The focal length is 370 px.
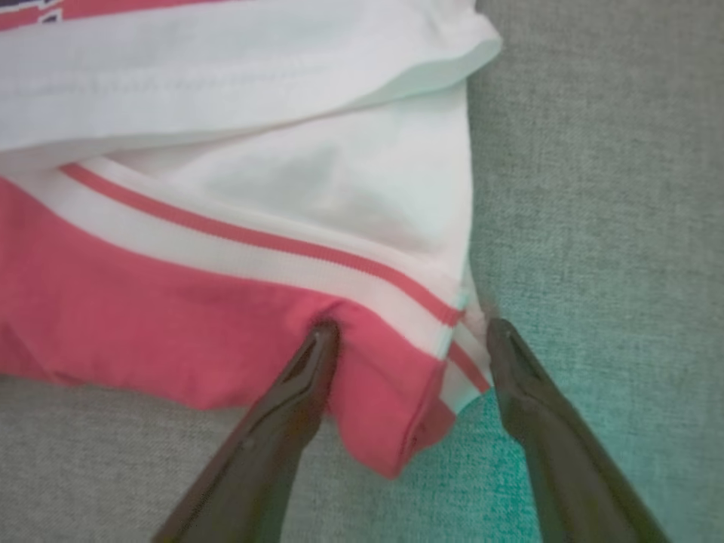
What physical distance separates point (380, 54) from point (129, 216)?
7.3 cm

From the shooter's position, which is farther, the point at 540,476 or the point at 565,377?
the point at 565,377

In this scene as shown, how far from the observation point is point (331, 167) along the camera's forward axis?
9.2cm

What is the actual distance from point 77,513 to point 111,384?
0.171 feet

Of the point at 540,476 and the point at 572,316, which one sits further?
the point at 572,316

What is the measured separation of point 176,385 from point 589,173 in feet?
0.418

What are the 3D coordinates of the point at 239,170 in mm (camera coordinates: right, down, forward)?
(-29, -24, 95)

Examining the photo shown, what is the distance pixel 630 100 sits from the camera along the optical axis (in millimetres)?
105

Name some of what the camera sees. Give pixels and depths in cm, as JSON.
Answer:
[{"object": "garment", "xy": [149, 302], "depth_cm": 9.9}]

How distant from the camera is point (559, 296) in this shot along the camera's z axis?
100 mm

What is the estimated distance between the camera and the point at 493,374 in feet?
0.292

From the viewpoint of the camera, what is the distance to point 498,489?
9.7cm

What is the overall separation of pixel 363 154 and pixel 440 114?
2.3 cm

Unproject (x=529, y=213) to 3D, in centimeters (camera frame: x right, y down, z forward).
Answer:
(4.8, -1.7, 10.4)

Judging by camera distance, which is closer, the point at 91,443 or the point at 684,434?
the point at 684,434

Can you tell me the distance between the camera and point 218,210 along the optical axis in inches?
3.81

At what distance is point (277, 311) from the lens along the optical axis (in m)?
0.098

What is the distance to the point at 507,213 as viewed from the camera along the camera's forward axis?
104mm
